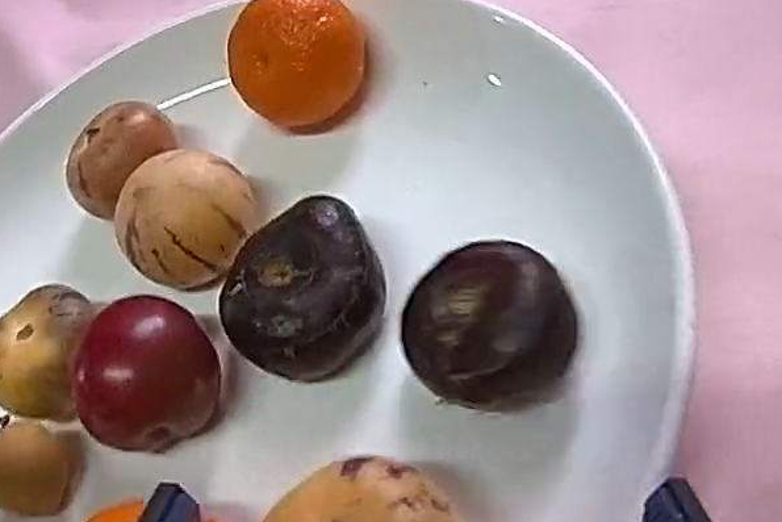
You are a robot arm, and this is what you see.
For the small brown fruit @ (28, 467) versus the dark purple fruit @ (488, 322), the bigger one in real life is the dark purple fruit.
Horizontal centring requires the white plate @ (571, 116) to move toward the left.
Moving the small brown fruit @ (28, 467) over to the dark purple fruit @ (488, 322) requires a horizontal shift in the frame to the right.
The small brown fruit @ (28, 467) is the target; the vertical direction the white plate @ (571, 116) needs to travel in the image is down.
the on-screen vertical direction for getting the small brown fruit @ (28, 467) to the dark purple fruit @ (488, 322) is up
